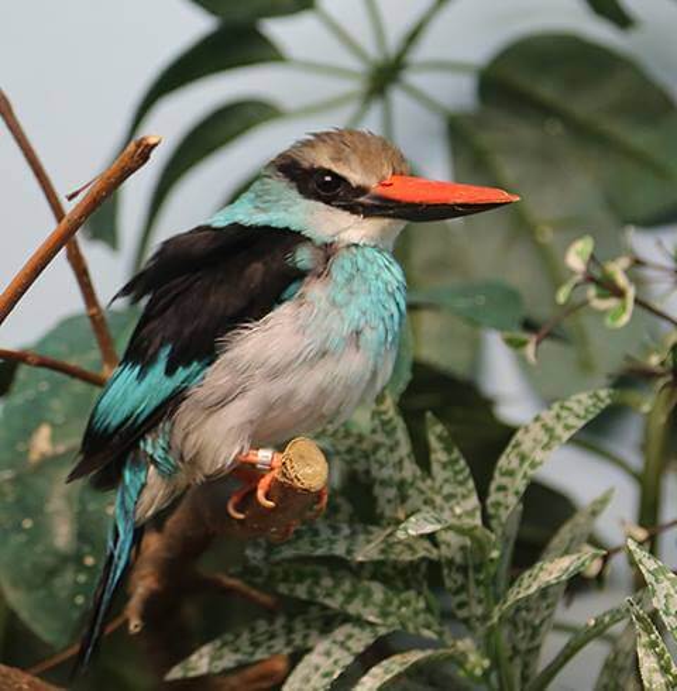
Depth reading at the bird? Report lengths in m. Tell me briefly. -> The bird sits about 0.685 m away.
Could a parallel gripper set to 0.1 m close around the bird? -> Yes.
